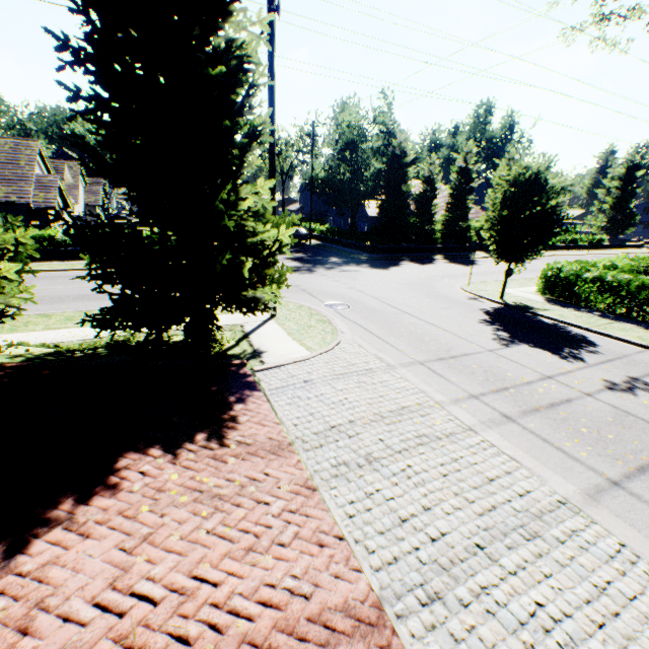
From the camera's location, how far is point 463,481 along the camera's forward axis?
4953mm

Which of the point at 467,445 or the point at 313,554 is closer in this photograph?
the point at 313,554

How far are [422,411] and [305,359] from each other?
131 inches

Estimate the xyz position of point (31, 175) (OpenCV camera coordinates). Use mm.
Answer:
(-20327, -10322, 22547)

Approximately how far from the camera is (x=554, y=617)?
3.33m

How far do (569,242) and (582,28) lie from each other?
36.2 metres

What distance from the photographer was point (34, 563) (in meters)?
3.21

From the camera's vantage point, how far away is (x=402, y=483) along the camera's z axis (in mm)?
4914

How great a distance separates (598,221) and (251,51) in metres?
83.2

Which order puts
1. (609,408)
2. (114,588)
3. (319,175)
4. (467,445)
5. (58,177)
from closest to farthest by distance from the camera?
(114,588) < (467,445) < (609,408) < (58,177) < (319,175)

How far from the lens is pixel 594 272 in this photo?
1478 centimetres

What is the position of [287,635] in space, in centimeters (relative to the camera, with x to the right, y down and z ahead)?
(-34, 289, 302)

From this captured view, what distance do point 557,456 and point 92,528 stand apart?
6.94m

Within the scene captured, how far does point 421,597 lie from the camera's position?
11.4 feet

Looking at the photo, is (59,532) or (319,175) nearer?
(59,532)

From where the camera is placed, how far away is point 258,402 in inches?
268

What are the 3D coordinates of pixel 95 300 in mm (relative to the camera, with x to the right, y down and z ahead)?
(-9326, -972, 13234)

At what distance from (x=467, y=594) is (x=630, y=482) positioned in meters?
3.72

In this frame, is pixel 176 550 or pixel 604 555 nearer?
pixel 176 550

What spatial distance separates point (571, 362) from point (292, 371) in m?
8.09

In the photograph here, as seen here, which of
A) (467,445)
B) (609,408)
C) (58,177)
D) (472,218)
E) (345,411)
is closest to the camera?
(467,445)

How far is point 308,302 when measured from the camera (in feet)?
46.5
